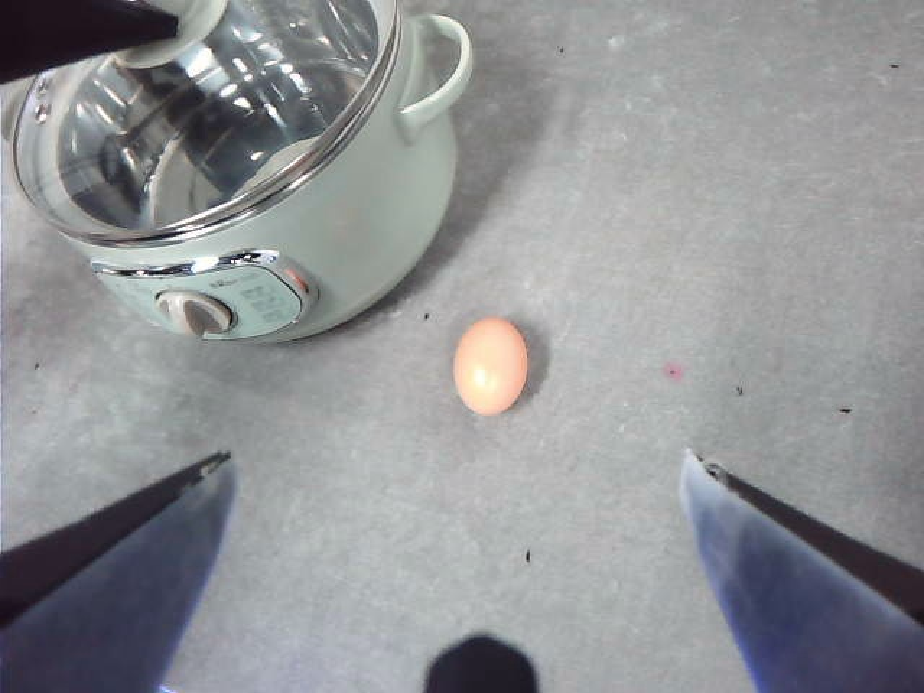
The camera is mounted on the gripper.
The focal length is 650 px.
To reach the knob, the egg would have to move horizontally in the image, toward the left.
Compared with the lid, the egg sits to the right in the photo.
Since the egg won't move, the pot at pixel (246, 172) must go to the right in the image to meet it.
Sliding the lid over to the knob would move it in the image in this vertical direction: down.
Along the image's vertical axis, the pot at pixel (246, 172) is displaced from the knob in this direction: up.
